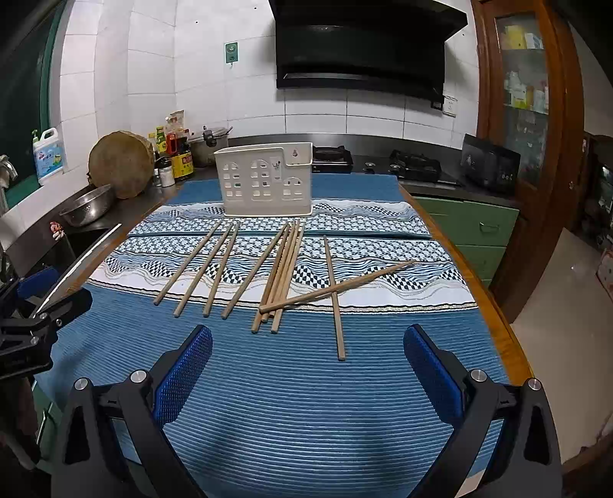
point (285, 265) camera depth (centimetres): 34
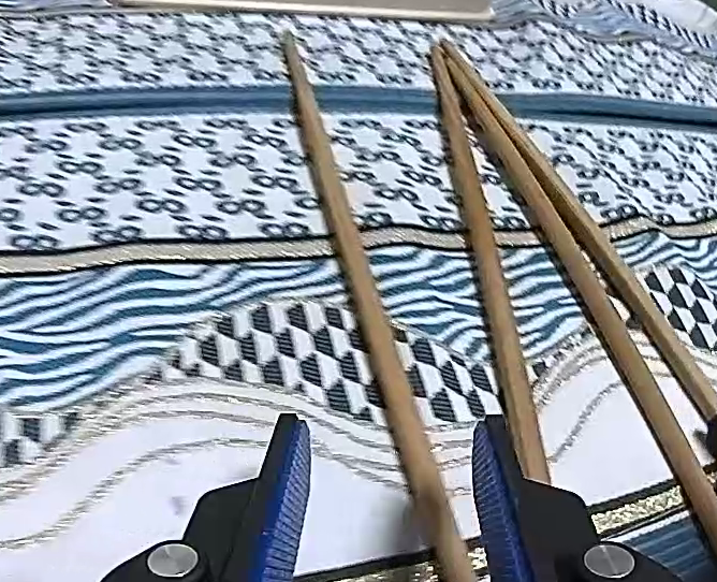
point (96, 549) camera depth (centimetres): 13
